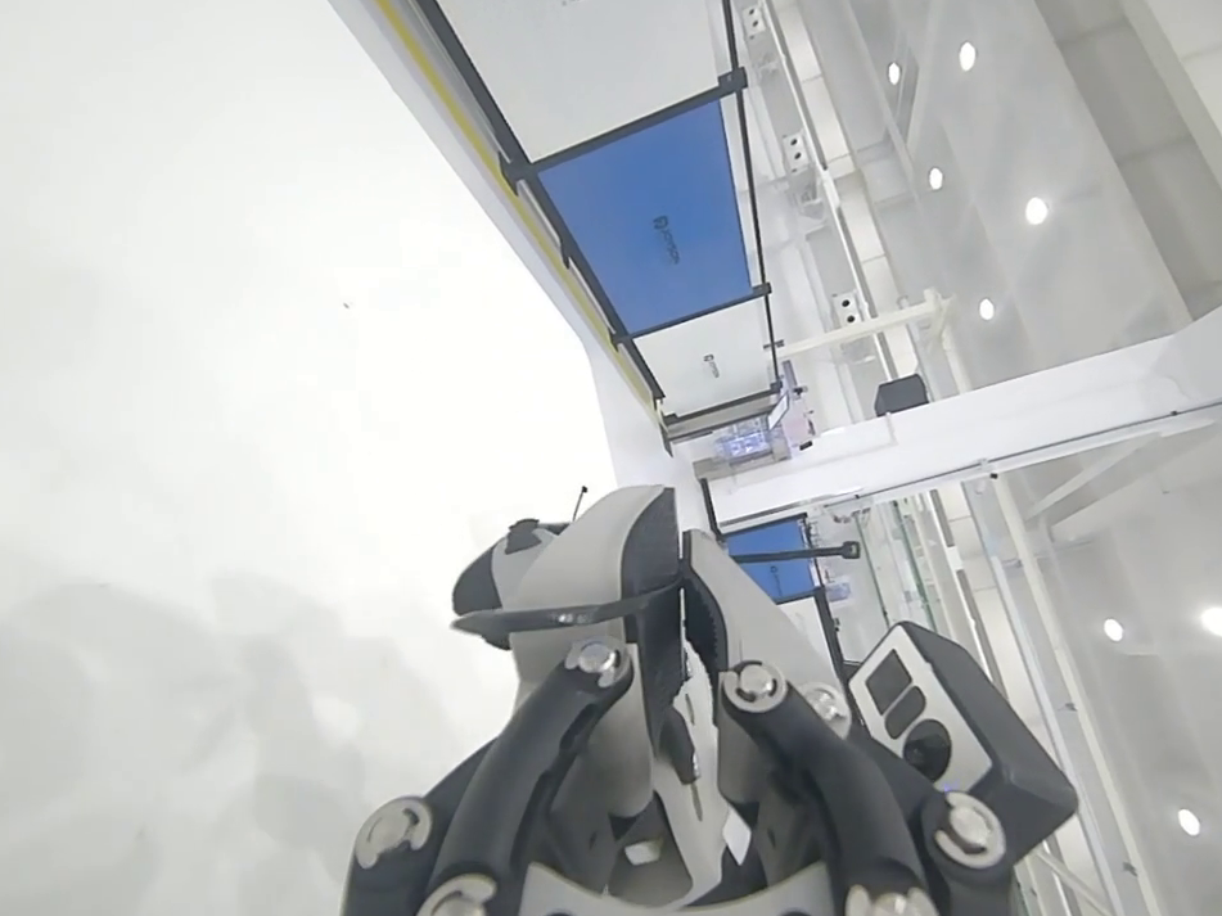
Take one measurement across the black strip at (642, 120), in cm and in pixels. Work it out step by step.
True size ≈ 80.4 cm
Edges: (508, 178), (745, 76)
Apparent size = √((745 - 508)² + (178 - 76)²) = 258 px
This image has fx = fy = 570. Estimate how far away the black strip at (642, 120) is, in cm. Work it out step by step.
Distance = focal length × true size / apparent size = 570 × 80.4 / 258 = 177.6 cm
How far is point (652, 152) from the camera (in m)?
1.882
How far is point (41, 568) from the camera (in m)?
0.145
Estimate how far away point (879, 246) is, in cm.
488.5
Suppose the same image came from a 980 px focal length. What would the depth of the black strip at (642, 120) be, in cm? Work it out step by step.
Distance = focal length × true size / apparent size = 980 × 80.4 / 258 = 305.4 cm
